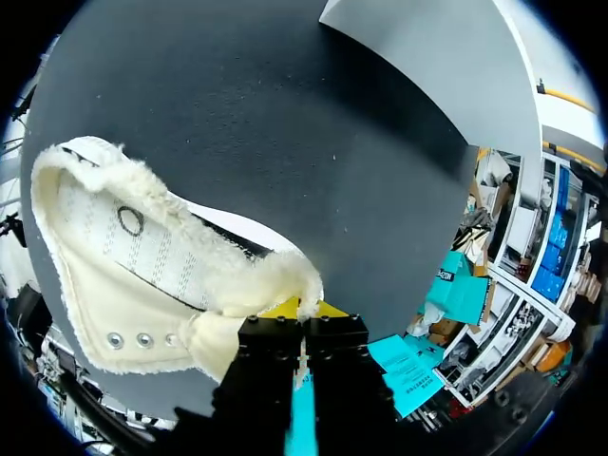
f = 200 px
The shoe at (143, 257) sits 0.126 m from the camera.
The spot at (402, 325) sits 0.329 m from the camera.
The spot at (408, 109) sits 0.169 m from the camera.
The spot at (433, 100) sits 0.171 m from the camera.
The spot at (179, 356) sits 0.135 m from the camera.
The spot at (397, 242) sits 0.229 m from the camera.
